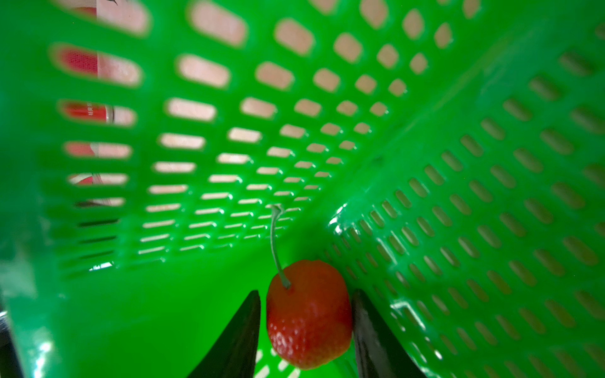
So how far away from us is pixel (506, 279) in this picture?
Approx. 2.7in
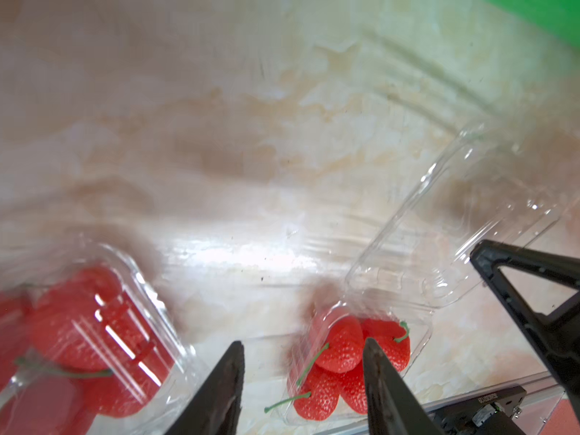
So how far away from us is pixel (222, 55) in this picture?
Approx. 4.6in
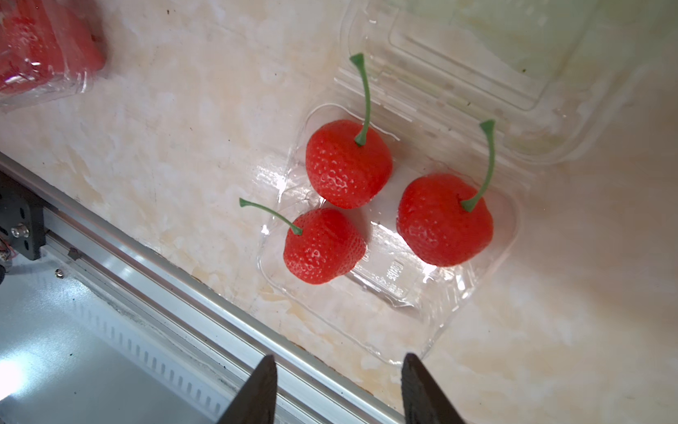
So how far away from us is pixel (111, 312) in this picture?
Approx. 10.3in
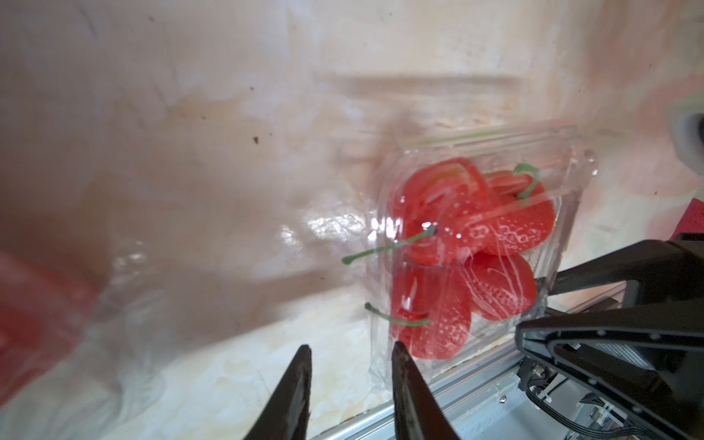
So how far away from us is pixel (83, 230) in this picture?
Approx. 2.7in
